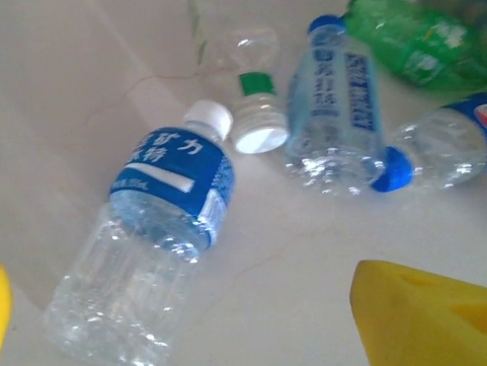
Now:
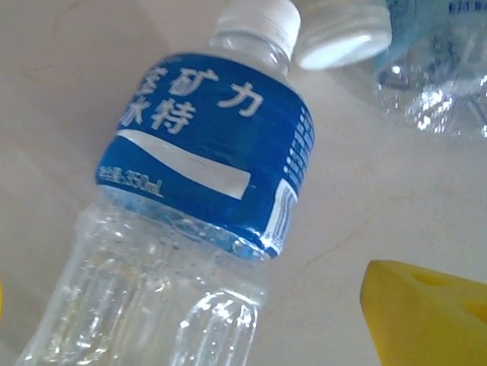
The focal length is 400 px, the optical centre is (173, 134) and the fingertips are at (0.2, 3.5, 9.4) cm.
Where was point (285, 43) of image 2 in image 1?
[221, 128]
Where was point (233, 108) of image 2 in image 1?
[185, 150]
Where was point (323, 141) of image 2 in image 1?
[253, 196]
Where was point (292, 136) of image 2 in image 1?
[216, 167]
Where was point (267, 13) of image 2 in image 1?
[210, 112]
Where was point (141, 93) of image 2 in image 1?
[138, 147]
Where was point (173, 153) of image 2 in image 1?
[154, 170]
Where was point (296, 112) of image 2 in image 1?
[220, 156]
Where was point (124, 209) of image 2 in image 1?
[124, 201]
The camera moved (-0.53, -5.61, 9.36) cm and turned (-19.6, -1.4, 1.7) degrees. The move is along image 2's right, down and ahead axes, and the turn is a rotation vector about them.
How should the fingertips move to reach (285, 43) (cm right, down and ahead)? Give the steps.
Match in image 1: (221, 128)
Lens distortion: small
Without the rotation = (221, 128) rotated by (19.6, 1.4, -1.7) degrees = (232, -17)
Disparity in y = -17 - 43 = -60 px
Pixels from centre = -17 - 134 = -151 px
Depth = (focal length × move down - pixels from centre × move ahead) / disparity = (400 × (-5.61) - (-151) × 9.36) / (-60) = (-2244 - (-1413.36)) / (-60) = -830.64 / (-60) = 13.8 cm
Right of the camera = (x - centre x) × depth / focal length = (285 - 173) × 13.8 / 400 = 3.9 cm
Down from the camera = (y - centre y) × depth / focal length = (43 - 134) × 13.8 / 400 = -3.1 cm
Offset = (right, down, depth) - fingertips = (3.9, -3.1, 13.8) - (0.2, 3.5, 9.4) = (3.7, -6.6, 4.4) cm
Is that point where the fingertips would close? no
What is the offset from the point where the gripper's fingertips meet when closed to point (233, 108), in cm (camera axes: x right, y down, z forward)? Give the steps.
Match in image 1: (185, 150)
Lens distortion: small
Without the rotation = (185, 150) rotated by (19.6, 1.4, -1.7) degrees = (194, 9)
Disparity in y = 9 - 108 = -99 px
Pixels from centre = 9 - 134 = -125 px
Depth = (focal length × move down - pixels from centre × move ahead) / disparity = (400 × (-5.61) - (-125) × 9.36) / (-99) = (-2244 - (-1170)) / (-99) = -1074 / (-99) = 10.8 cm
Right of the camera = (x - centre x) × depth / focal length = (233 - 173) × 10.8 / 400 = 1.6 cm
Down from the camera = (y - centre y) × depth / focal length = (108 - 134) × 10.8 / 400 = -0.7 cm
Offset = (right, down, depth) - fingertips = (1.6, -0.7, 10.8) - (0.2, 3.5, 9.4) = (1.4, -4.2, 1.4) cm
Is that point where the fingertips would close? no
